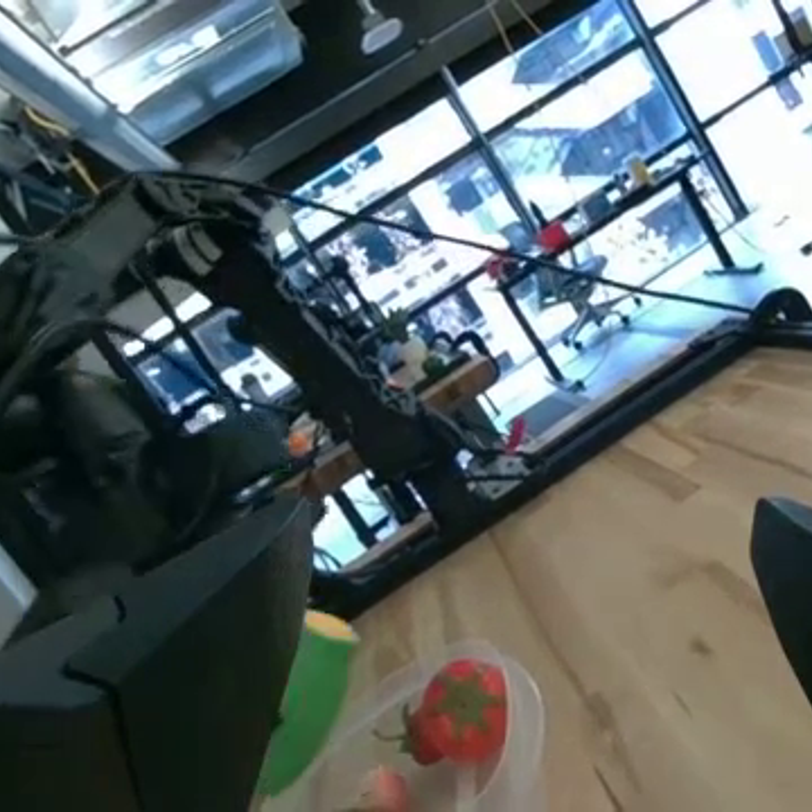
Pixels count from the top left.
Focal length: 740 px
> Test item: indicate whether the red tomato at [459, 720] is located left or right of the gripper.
That's left.
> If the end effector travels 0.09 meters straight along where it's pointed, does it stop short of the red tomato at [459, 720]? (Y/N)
Y
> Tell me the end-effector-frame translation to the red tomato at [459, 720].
Shift 0.025 meters to the left, 0.251 meters down and 0.221 meters forward.
